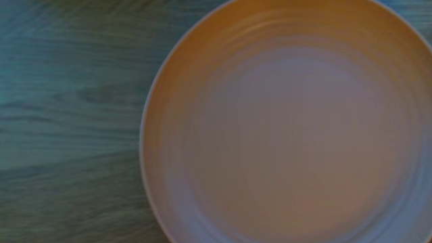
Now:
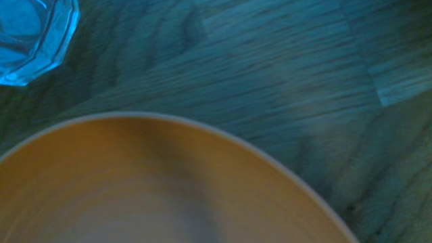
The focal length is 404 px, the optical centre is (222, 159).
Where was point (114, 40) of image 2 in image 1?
out of view
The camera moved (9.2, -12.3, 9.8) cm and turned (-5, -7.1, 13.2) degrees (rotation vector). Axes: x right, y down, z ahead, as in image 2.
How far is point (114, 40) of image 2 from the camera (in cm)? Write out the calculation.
In image 1: out of view, so can't triangulate
Depth ~ 16.6 cm
